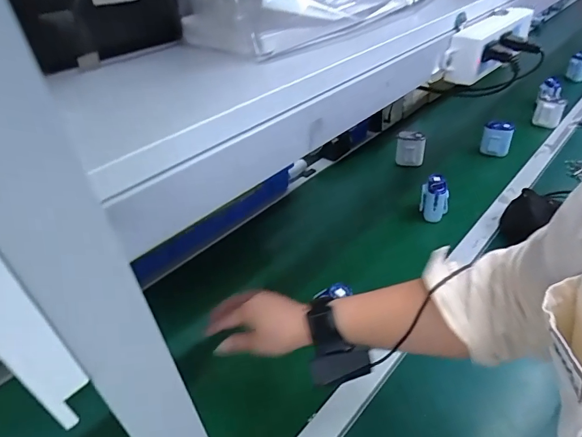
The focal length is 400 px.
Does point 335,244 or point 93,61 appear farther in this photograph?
point 335,244

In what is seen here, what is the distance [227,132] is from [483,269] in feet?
0.998

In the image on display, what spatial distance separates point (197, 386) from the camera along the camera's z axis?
602 millimetres

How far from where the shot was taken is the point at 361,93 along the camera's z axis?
337 mm

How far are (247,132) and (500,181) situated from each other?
3.666 ft

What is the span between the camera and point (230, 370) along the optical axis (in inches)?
24.53

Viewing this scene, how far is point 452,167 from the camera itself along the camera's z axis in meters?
1.151

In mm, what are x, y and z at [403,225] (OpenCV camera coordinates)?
(245, 14, 866)

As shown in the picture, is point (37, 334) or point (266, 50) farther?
point (266, 50)

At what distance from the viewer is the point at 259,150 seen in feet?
0.889

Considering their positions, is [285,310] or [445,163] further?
[445,163]

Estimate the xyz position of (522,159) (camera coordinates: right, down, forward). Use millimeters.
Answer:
(688, -176, 1178)

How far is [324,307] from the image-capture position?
0.455m

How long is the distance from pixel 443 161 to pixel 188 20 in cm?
93.9

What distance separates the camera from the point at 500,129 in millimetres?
1024

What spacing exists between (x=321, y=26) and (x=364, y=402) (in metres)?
0.475

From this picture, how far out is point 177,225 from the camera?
0.243 meters

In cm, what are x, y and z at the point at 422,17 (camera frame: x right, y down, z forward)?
(14.0, -21.4, 42.1)

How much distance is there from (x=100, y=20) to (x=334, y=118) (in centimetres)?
21.3

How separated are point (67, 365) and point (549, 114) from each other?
4.373 feet

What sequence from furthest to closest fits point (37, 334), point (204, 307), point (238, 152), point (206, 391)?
1. point (204, 307)
2. point (206, 391)
3. point (238, 152)
4. point (37, 334)

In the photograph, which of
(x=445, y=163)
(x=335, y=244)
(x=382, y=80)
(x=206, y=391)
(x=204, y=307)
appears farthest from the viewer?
(x=445, y=163)

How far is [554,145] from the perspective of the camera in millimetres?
1074
